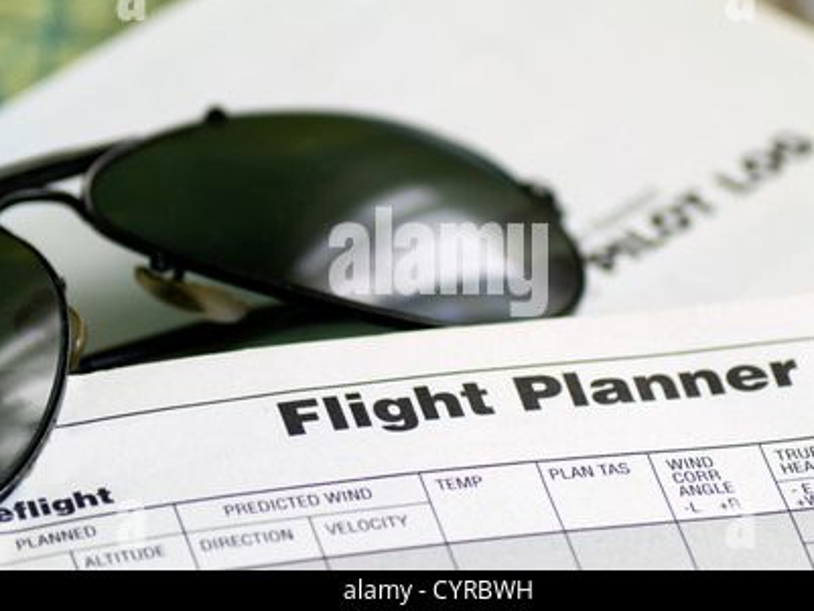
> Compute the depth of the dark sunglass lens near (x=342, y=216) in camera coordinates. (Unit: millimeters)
221
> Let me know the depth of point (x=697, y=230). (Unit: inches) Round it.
9
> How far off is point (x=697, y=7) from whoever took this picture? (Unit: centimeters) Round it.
28
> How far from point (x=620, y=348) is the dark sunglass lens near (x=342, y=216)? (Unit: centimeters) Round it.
4
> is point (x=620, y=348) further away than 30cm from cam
No.
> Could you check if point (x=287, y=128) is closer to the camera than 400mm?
Yes.
